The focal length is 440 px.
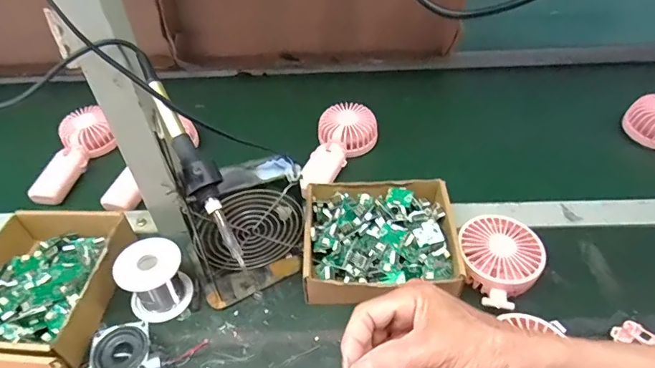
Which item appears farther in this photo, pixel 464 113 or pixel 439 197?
pixel 464 113

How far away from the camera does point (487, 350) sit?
275mm

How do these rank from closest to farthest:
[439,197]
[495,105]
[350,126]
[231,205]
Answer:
[231,205]
[439,197]
[350,126]
[495,105]

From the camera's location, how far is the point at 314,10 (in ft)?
2.903

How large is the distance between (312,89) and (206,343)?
1.668 feet

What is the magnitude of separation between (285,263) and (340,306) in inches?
3.33

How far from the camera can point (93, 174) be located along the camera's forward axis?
0.676 meters

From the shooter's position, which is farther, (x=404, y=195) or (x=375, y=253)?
(x=404, y=195)

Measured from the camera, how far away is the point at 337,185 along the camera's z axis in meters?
0.527

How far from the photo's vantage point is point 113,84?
1.331 feet

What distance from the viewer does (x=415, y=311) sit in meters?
0.304

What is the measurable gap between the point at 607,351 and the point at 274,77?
683 mm

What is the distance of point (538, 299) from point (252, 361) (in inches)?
11.85

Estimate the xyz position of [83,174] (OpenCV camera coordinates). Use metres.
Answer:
(-0.371, -0.015, 0.667)

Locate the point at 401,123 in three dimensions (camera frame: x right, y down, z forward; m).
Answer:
(0.144, -0.117, 0.849)

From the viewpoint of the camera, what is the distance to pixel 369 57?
80.7 centimetres

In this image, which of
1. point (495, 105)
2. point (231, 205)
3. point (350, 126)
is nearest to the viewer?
point (231, 205)

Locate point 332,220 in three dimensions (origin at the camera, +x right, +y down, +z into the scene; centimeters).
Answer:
(0.5, 4.1, 49.7)

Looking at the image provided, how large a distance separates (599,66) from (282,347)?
728 mm

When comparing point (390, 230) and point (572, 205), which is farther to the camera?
point (572, 205)

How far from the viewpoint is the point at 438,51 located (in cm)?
79.9

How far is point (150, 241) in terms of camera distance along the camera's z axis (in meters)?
0.460

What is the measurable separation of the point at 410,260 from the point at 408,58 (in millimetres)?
476
